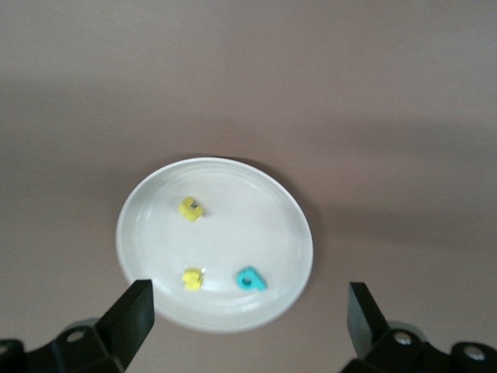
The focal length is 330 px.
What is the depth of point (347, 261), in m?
0.357
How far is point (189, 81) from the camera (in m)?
0.310
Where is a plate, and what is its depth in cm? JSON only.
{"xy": [257, 210], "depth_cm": 34.1}
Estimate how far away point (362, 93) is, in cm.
30.5
